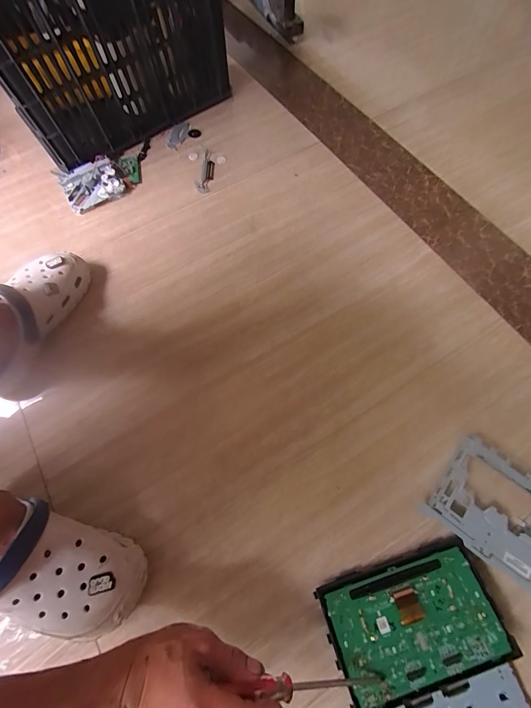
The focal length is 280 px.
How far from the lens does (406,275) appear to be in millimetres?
533

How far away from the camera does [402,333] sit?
499 mm

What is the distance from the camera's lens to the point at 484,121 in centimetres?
66.9

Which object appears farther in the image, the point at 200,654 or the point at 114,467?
the point at 114,467

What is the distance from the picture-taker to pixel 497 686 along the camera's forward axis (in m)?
0.334

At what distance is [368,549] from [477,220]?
639 mm

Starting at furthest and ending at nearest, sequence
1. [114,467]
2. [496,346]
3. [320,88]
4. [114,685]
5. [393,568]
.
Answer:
[320,88], [496,346], [114,467], [393,568], [114,685]

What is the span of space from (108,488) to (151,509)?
0.074 m

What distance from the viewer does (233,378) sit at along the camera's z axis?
0.478 metres

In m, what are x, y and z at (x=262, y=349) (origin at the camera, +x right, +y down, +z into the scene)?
(-0.005, -0.007, 0.489)

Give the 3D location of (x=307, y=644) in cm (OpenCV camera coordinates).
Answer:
(5.3, 37.3, 36.2)

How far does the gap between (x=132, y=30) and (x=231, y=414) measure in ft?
2.383

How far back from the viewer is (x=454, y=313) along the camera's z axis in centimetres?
50.8

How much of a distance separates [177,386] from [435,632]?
47.0 cm

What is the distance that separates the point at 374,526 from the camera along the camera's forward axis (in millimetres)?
397

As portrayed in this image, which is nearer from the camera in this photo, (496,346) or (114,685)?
(114,685)

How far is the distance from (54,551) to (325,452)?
369 mm

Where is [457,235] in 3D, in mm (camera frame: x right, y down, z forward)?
(382, -236, 562)

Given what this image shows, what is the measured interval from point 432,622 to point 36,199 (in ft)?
3.299

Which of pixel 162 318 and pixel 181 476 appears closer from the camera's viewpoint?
pixel 181 476

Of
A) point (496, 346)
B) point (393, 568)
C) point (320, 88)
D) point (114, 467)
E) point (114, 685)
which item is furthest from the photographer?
point (320, 88)

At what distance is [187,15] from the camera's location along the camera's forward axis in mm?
534

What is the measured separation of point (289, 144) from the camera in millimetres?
676
